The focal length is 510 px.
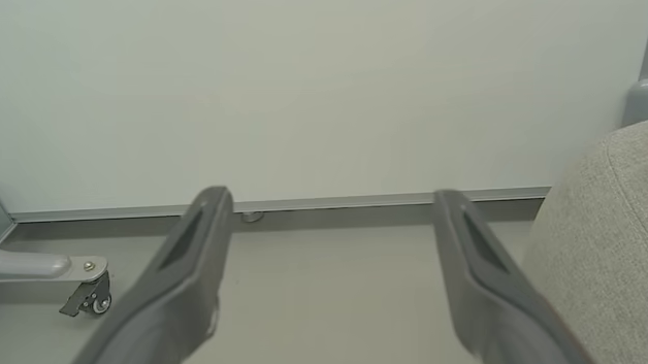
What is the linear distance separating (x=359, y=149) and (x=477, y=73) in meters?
0.185

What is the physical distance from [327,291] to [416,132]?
0.254m

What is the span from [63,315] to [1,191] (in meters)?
0.264

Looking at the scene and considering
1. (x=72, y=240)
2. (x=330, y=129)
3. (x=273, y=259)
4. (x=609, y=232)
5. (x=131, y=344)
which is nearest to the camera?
(x=131, y=344)

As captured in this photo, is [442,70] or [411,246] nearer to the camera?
[442,70]

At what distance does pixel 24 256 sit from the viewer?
2.372 ft

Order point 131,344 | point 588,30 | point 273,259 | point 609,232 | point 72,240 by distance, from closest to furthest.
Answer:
point 131,344 < point 609,232 < point 588,30 < point 273,259 < point 72,240

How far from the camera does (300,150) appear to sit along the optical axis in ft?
2.348

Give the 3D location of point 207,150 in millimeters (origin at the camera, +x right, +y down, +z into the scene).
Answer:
(-168, -46, 728)

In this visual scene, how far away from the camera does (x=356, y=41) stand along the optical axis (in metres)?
0.615

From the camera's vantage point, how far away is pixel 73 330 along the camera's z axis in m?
0.725

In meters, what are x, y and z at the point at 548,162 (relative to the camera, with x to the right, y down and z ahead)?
(0.307, -0.027, 0.696)

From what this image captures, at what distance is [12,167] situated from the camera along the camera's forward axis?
776 mm

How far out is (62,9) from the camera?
61.6 centimetres

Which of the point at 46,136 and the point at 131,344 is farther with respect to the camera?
the point at 46,136

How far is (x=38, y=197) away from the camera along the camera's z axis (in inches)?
31.88

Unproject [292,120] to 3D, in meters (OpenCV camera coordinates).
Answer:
(-0.043, -0.084, 0.687)

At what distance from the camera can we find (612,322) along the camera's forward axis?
11.55 inches

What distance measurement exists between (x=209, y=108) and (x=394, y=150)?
26.1 centimetres

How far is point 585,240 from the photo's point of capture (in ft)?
1.116

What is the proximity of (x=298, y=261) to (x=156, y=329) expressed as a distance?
706mm

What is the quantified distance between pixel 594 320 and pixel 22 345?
2.426 feet

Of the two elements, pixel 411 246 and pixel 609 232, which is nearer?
pixel 609 232
